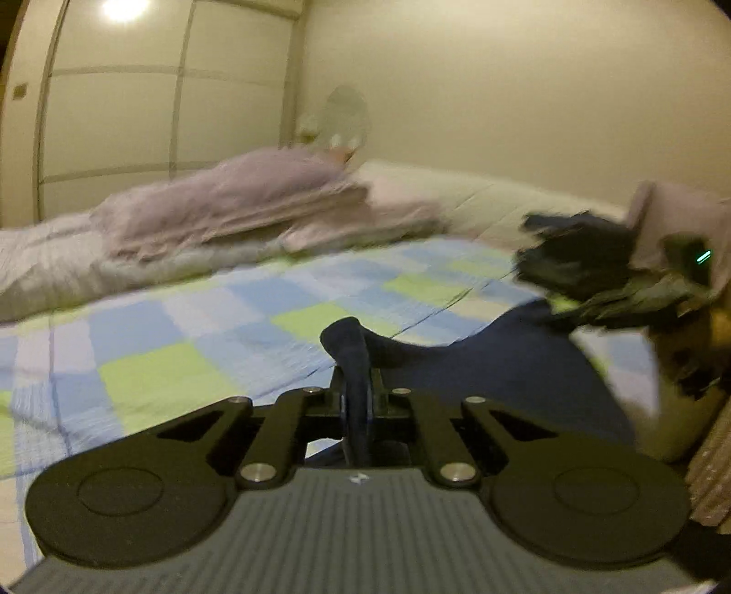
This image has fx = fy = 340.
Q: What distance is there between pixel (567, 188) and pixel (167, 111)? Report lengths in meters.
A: 2.30 m
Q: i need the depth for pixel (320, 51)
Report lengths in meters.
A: 2.09 m
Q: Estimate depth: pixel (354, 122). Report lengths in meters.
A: 1.99 m
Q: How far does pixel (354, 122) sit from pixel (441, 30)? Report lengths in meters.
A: 0.83 m
